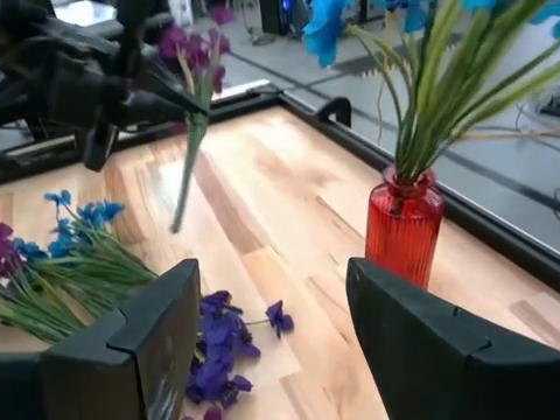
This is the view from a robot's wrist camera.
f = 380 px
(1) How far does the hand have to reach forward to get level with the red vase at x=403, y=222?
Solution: ~5.9 inches.
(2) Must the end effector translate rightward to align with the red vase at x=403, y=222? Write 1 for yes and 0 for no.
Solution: 1
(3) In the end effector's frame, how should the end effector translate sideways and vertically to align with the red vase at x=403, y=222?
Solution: 4.1 inches to the right and 1.7 inches down.
